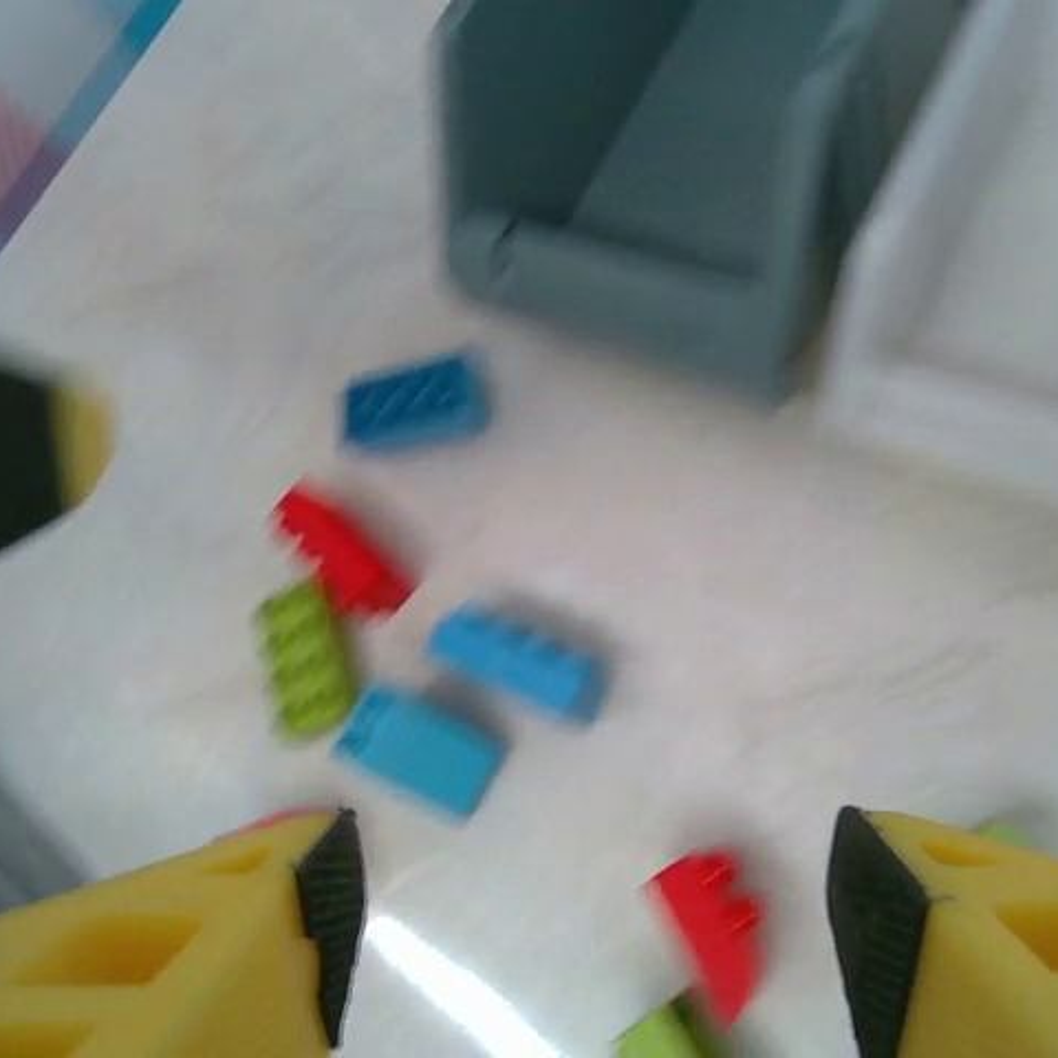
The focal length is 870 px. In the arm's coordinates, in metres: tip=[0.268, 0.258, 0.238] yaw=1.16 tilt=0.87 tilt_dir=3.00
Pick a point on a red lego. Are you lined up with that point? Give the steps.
Red lego: pixel (715, 920)
Going straight down, the gripper lands at: (793, 863)
Offset right in the picture ~ -0.022 m
Offset up in the picture ~ -0.016 m
Picture right, in the arm's axes = (cos(yaw), sin(yaw)) = (cos(1.16), sin(1.16)) = (0.399, 0.917)
Picture up, in the arm's axes = (-sin(yaw), cos(yaw)) = (-0.917, 0.399)
Move = offset right * picture right + offset up * picture up = -0.022 * (0.399, 0.917) + (-0.016) * (-0.917, 0.399) = (0.006, -0.027) m
Target = tip + move = (0.268, 0.258) + (0.006, -0.027) = (0.274, 0.231) m
Distance to move = sqrt(0.006**2 + (-0.027)**2) = 0.028 m
Lined up (within 0.02 m)? 0.028 >= 0.02, so no
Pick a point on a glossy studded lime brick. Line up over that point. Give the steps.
Glossy studded lime brick: pixel (305, 644)
Going straight down, the gripper lands at: (793, 863)
Offset right in the picture ~ -0.191 m
Offset up in the picture ~ 0.087 m
Picture right, in the arm's axes = (cos(yaw), sin(yaw)) = (cos(1.16), sin(1.16)) = (0.399, 0.917)
Picture up, in the arm's axes = (-sin(yaw), cos(yaw)) = (-0.917, 0.399)
Move = offset right * picture right + offset up * picture up = -0.191 * (0.399, 0.917) + 0.087 * (-0.917, 0.399) = (-0.156, -0.140) m
Target = tip + move = (0.268, 0.258) + (-0.156, -0.140) = (0.112, 0.118) m
Distance to move = sqrt((-0.156)**2 + (-0.140)**2) = 0.210 m
Lined up before moving (within 0.02 m)? 0.210 >= 0.02, so no
